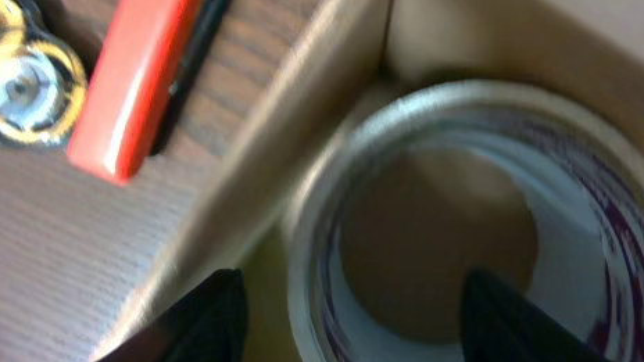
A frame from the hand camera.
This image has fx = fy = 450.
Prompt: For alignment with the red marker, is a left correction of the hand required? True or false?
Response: true

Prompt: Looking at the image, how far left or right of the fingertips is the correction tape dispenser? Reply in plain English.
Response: It comes to 0.134 m left.

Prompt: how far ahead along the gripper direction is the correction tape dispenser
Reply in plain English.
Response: The correction tape dispenser: 0.093 m.

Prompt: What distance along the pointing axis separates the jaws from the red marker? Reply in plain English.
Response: 0.071 m or so.

